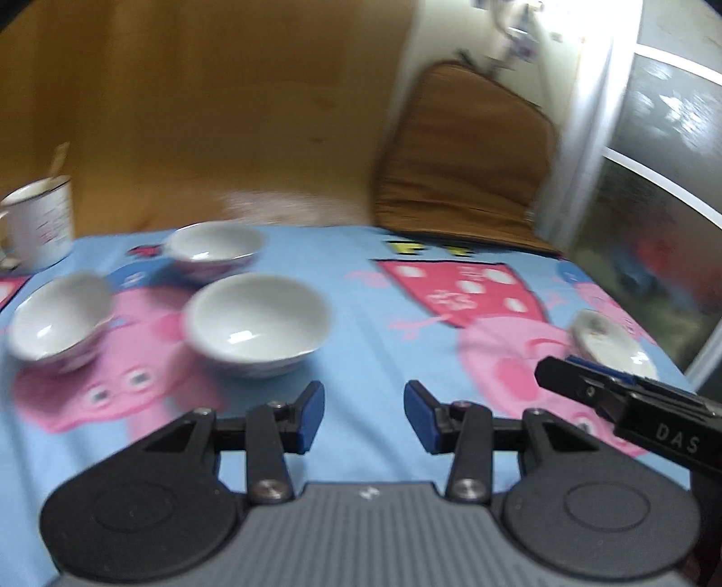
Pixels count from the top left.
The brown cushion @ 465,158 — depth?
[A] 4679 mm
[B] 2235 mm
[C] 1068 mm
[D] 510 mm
D
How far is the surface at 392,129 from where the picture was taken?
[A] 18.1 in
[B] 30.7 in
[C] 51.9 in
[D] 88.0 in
A
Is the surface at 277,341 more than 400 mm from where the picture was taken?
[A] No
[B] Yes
A
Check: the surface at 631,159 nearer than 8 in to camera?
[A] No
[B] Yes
A
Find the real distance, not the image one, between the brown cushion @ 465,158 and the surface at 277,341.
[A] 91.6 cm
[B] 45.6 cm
B
